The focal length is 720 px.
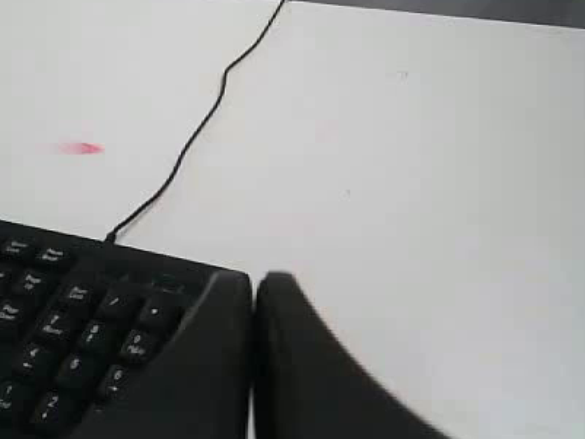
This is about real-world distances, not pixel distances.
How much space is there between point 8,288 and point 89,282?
0.04 m

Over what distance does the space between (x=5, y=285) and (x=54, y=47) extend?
0.998 ft

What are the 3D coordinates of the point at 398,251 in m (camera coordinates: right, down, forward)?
(0.058, 0.017, 0.401)

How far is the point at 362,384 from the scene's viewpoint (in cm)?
8.3

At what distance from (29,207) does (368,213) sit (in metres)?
0.20

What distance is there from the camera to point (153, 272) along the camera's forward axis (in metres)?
0.34

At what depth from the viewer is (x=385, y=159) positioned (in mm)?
471

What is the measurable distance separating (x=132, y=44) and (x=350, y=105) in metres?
0.19

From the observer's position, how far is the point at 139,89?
51.6cm

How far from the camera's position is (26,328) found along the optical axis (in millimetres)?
300

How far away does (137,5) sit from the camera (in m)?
0.64

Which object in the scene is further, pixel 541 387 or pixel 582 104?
pixel 582 104

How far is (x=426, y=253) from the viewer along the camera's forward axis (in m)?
0.40

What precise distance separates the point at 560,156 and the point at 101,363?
33.7 centimetres

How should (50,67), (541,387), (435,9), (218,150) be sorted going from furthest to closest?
1. (435,9)
2. (50,67)
3. (218,150)
4. (541,387)

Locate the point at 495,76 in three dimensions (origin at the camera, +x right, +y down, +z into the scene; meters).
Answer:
(0.159, -0.113, 0.573)

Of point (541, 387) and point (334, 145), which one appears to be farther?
point (334, 145)

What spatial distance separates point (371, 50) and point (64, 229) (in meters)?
0.32

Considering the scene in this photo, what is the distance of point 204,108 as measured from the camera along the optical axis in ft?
1.64

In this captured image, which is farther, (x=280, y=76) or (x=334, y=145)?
(x=280, y=76)

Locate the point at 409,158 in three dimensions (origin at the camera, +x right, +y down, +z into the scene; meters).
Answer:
(0.076, -0.040, 0.474)

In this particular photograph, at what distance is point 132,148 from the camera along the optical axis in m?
0.46

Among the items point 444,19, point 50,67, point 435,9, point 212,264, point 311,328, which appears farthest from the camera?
point 435,9
